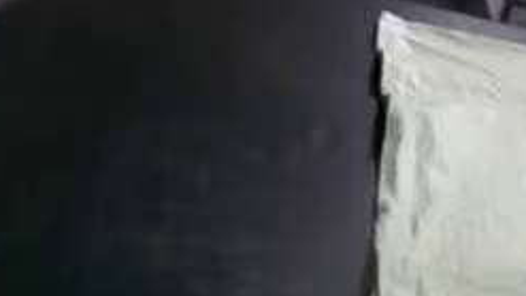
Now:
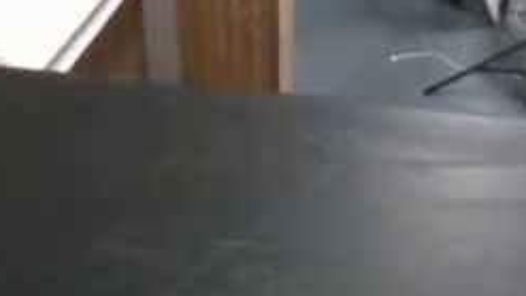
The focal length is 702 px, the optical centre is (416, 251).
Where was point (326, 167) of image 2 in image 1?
[319, 11]
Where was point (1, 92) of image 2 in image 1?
out of view
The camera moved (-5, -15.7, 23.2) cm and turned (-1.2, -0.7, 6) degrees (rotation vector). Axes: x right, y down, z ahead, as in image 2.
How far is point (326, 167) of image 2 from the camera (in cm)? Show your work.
Match in image 1: (319, 11)
Lens distortion: small
Corrected for the turn = (319, 11) rotated by (1.2, 0.7, -6) degrees = (302, 6)
Disparity in y = 6 - 167 = -161 px
Pixels from centre = 6 - 251 = -245 px
Depth = (focal length * move down - pixels from centre * move ahead) / disparity = (702 * (-15.7) - (-245) * 23.2) / (-161) = (-11021.4 - (-5684)) / (-161) = -5337.4 / (-161) = 33.2 cm
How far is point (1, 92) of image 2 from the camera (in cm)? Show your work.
Match in image 1: out of view, so can't triangulate
Depth: about 34.6 cm
